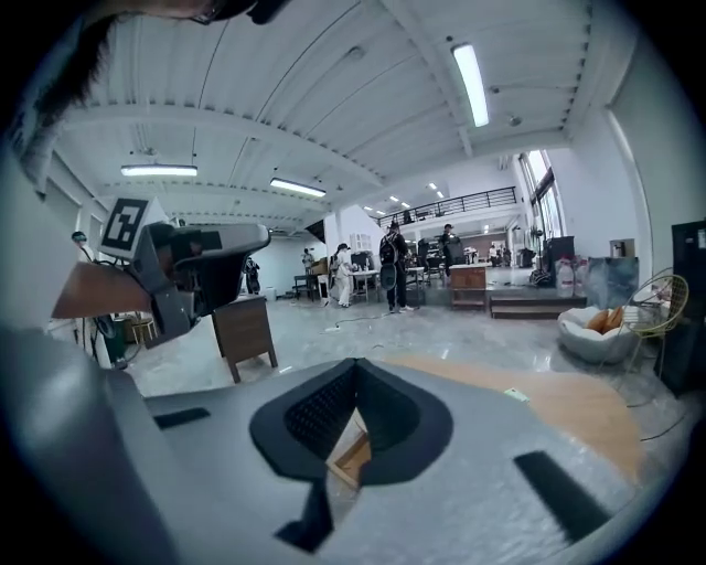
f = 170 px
1. Which one is more distant from the lens: the spot at pixel [275, 306] or the spot at pixel [430, 323]? Answer in JSON.
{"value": "spot at pixel [275, 306]"}
2. Which one is more distant from the lens: the spot at pixel [488, 315] or the spot at pixel [342, 262]? Answer in JSON.
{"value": "spot at pixel [342, 262]"}
3. Which one is more distant from the lens: the spot at pixel [329, 283] or the spot at pixel [335, 138]? Answer in JSON.
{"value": "spot at pixel [329, 283]"}
